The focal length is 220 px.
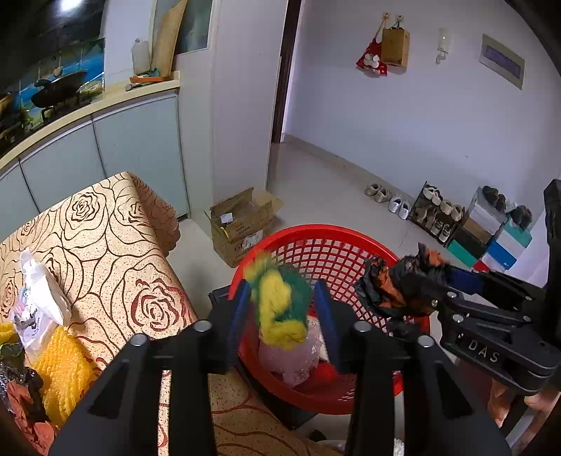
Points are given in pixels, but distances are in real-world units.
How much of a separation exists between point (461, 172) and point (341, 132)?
1113 millimetres

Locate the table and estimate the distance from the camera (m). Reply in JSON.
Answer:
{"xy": [105, 238], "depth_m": 0.191}

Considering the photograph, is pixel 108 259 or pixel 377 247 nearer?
pixel 108 259

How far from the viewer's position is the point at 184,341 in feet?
0.219

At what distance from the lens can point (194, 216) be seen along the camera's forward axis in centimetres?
116.0

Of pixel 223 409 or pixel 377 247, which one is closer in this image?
pixel 223 409

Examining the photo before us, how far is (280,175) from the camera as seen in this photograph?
168.1cm

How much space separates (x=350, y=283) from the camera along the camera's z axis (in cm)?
28.5

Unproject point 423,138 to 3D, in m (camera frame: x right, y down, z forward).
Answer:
(1.098, -0.730, 1.273)

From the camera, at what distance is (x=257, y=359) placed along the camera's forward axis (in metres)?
0.141

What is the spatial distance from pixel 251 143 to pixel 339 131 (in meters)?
1.260

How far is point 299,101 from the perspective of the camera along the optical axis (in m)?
1.881

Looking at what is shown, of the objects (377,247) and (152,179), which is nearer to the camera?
(377,247)

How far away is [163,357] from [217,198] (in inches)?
35.82

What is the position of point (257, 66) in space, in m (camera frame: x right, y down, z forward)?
(-0.084, -0.619, 0.623)

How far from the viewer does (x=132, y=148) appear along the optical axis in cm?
69.4

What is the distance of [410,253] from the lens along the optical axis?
1226 mm

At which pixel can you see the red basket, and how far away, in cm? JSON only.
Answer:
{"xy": [326, 242], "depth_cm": 27.1}

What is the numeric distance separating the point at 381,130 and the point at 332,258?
1.682 m
